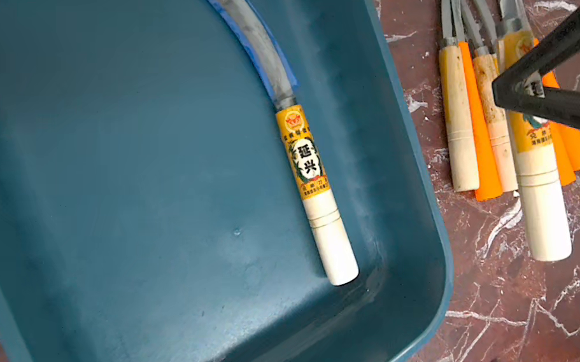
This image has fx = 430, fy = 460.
| the spot at (554, 35) depth estimate | 196 mm |
| the spot at (207, 302) camera distance | 298 mm |
| the spot at (130, 239) depth value | 284 mm |
| measured distance the spot at (130, 239) to the spot at (554, 35) | 267 mm |
| nearer to lens (the spot at (2, 311) / the spot at (493, 259)) | the spot at (2, 311) |
| depth at the spot at (162, 326) | 287 mm |
| the spot at (547, 220) depth estimate | 240 mm |
